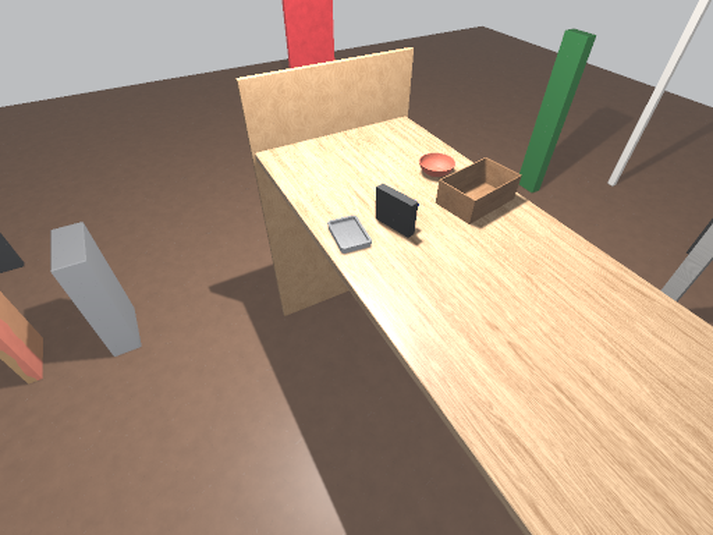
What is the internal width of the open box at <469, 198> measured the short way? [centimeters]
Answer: ~13.1 centimeters
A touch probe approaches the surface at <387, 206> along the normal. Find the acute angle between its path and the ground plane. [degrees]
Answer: ~0°
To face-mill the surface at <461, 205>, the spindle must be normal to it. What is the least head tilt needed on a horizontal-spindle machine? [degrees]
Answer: ~0°
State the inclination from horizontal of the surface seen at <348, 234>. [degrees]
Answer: ~1°
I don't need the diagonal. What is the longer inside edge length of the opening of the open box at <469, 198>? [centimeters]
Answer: ~20.8 centimeters
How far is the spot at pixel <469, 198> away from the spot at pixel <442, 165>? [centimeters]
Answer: ~31.4 centimeters
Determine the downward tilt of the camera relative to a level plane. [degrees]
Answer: ~44°
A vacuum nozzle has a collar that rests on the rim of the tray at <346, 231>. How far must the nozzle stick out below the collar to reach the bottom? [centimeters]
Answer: ~1.1 centimeters
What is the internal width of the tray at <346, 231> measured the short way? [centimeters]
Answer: ~7.5 centimeters
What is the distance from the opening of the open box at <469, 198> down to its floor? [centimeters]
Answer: ~8.1 centimeters
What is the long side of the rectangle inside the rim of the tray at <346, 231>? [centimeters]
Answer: ~11.6 centimeters
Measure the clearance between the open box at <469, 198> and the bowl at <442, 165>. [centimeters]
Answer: ~6.4 centimeters
